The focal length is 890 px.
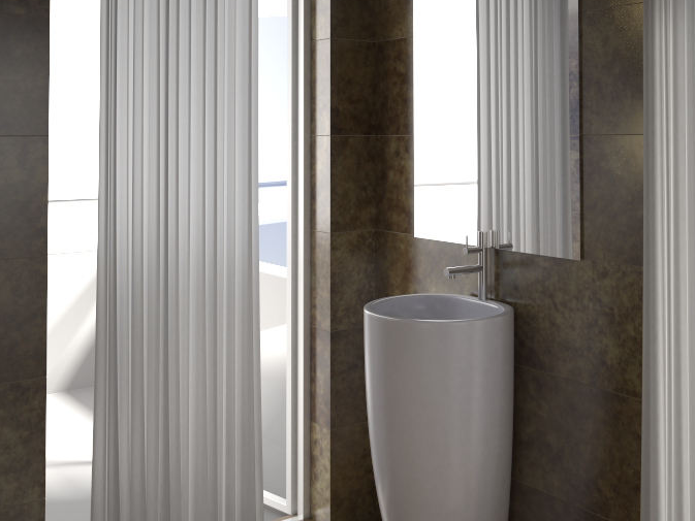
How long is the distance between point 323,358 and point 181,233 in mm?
775

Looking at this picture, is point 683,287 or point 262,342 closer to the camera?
point 683,287

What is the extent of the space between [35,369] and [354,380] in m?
1.16

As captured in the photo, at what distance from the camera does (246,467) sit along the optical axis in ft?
10.3

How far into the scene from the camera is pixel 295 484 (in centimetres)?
358

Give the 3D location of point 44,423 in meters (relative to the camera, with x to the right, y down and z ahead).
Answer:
(-0.89, 0.47, 2.81)

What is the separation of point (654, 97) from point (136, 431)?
1.84 meters

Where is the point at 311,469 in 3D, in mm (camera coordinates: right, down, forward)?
(-129, 766, 3524)

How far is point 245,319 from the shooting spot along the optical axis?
3078 millimetres

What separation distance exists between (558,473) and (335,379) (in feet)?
3.09

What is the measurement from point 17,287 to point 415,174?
1.34 m

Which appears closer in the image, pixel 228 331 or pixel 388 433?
pixel 388 433

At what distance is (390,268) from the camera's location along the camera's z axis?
11.0 feet

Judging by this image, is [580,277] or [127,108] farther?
[127,108]

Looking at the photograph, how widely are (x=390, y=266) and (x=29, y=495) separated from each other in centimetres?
137

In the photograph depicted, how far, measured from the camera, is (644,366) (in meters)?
2.37

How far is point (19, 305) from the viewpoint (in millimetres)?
2716

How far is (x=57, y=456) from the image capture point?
14.2ft

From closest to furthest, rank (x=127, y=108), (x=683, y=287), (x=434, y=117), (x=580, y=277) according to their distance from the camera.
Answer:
(x=683, y=287), (x=580, y=277), (x=127, y=108), (x=434, y=117)

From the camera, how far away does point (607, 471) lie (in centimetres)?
258

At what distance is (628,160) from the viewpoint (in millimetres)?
2396

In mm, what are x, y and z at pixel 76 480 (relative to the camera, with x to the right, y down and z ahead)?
(-1136, 905, 4048)

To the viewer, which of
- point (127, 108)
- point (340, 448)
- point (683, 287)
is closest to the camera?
point (683, 287)
